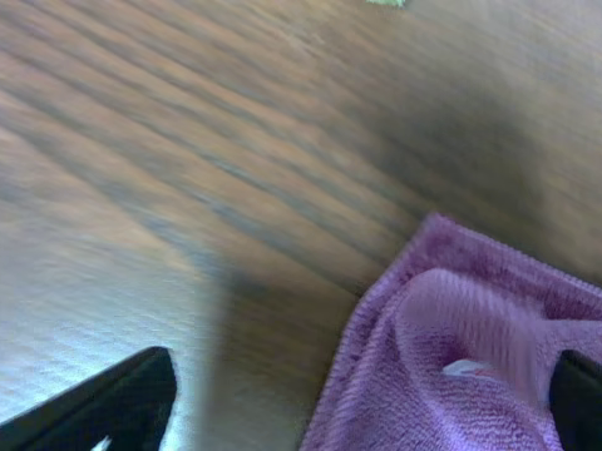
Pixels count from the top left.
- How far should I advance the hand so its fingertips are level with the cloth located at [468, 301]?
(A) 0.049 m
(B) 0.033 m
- A
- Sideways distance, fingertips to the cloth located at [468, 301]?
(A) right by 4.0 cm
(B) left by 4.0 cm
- A
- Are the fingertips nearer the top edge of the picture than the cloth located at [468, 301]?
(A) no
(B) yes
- A
